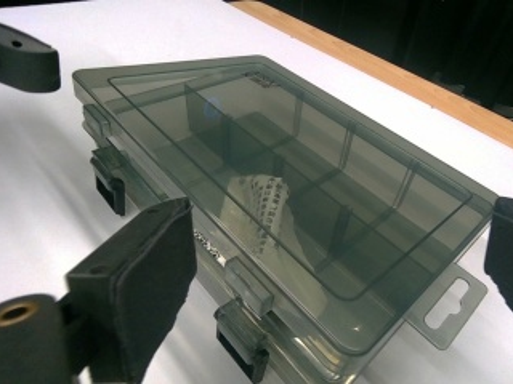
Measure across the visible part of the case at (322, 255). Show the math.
Physical size ≈ 21.1 cm
Edge pixels: (84, 114), (455, 334)
Apparent size = √((455 - 84)² + (334 - 114)²) = 431 px
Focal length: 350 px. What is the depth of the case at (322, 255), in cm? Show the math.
Distance from the camera = focal length × physical size / apparent size = 350 × 21.1 / 431 = 17.1 cm
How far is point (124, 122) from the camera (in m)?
0.162
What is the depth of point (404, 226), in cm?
21.8
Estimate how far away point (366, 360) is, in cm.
10.3
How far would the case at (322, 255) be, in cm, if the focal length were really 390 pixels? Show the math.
Distance from the camera = focal length × physical size / apparent size = 390 × 21.1 / 431 = 19.1 cm
